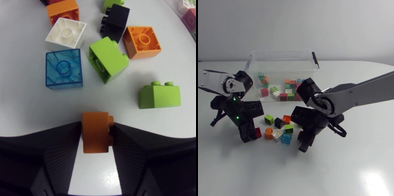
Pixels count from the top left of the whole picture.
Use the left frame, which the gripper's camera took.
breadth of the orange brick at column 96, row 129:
0.8 inches.
